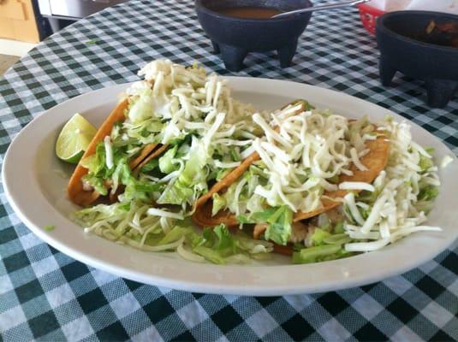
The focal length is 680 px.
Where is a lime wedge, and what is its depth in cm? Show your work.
Pixel: (74, 138)
Opposite edges: (63, 160), (85, 119)
Span in the image = √((85 - 63)² + (160 - 119)²) = 47 px
Physical span ≈ 3.5 cm
Depth = focal length × physical span / span in the image = 680 × 3.5 / 47 = 50.6 cm
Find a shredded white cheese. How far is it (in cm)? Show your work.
Pixel: (109, 152)
Opposite edges: (107, 135), (110, 168)
Span in the image = √((110 - 107)² + (168 - 135)²) = 33 px
Physical span ≈ 2.4 cm
Depth = focal length × physical span / span in the image = 680 × 2.4 / 33 = 49.5 cm
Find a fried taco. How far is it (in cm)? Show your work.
Pixel: (297, 178)
Opposite edges: (201, 226), (383, 132)
Span in the image = √((383 - 201)² + (226 - 132)²) = 205 px
Physical span ≈ 14.0 cm
Depth = focal length × physical span / span in the image = 680 × 14.0 / 205 = 46.4 cm
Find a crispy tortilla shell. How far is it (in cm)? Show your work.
Pixel: (328, 203)
Opposite edges: (194, 212), (386, 162)
Span in the image = √((386 - 194)² + (212 - 162)²) = 198 px
Physical span ≈ 13.9 cm
Depth = focal length × physical span / span in the image = 680 × 13.9 / 198 = 47.7 cm
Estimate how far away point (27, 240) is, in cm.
48.7
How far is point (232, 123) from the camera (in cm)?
50.0
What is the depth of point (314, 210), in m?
0.454
